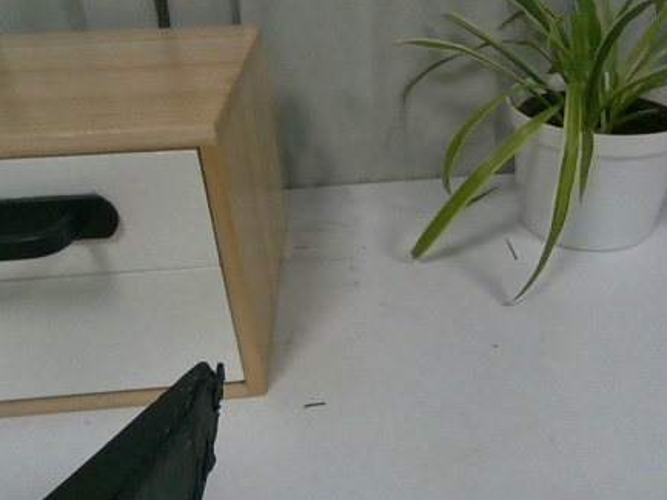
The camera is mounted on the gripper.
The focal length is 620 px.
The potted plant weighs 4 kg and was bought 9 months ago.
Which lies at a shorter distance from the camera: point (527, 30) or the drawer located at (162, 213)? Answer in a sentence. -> The drawer located at (162, 213) is nearer.
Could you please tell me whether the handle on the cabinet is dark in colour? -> Yes, the handle is dark.
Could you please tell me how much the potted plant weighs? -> 4 kg
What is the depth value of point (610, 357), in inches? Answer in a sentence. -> Point (610, 357) sits about 18.1 in away.
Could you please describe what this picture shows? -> A small wooden cabinet with a white front stands on a white surface, with a leafy plant in a white pot to its right and part of a dark gripper at the bottom edge.
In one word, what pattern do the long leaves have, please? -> Striped
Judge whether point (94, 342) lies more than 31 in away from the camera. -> no
